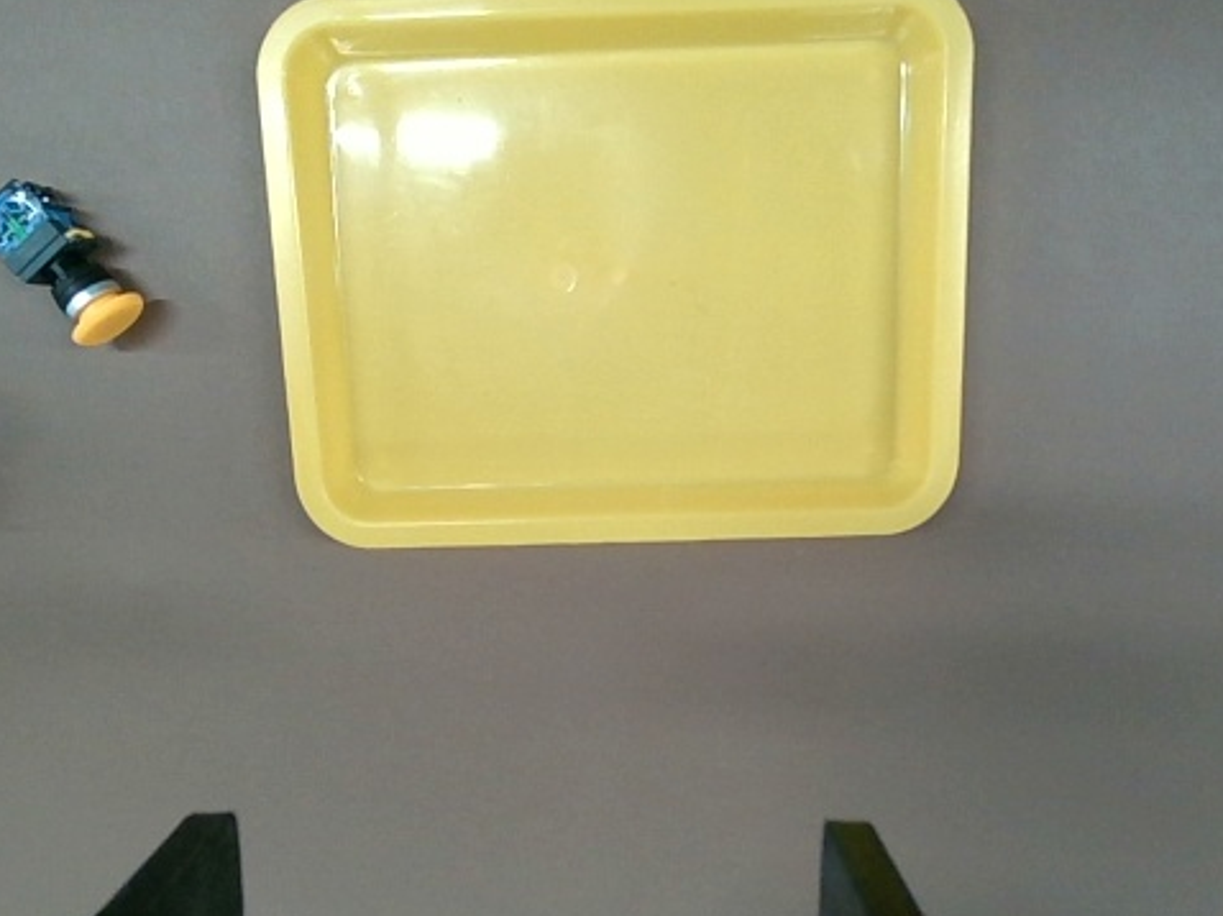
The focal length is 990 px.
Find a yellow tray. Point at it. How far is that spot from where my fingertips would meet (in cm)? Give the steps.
Where the fingertips would meet: pixel (540, 842), depth ≈ 16.4 cm
Yellow tray: pixel (625, 241), depth ≈ 50.2 cm
Ahead = object depth - fingertip depth = 50.2 - 16.4 = 33.8 cm
Right of the fingertips ≈ 2.1 cm
Down from the fingertips ≈ -18.2 cm
Straight-line distance = sqrt(ahead^2 + right^2 + down^2) = sqrt(33.8^2 + 2.1^2 + (-18.2)^2) = 38.4 cm
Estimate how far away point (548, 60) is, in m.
0.48
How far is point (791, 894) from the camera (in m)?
0.57
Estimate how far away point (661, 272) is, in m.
0.51
